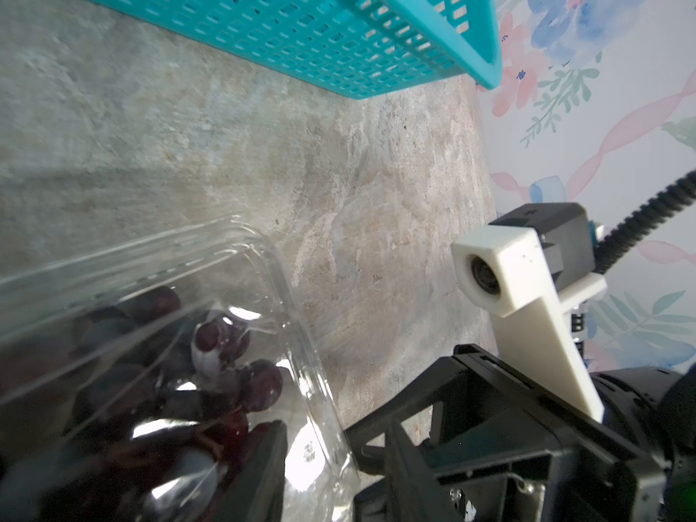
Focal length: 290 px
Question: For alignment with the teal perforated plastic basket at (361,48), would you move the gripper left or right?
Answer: right

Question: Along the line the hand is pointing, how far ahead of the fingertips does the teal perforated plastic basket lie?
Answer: roughly 5.3 inches

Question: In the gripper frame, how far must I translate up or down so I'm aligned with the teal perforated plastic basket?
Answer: up: 4.6 inches

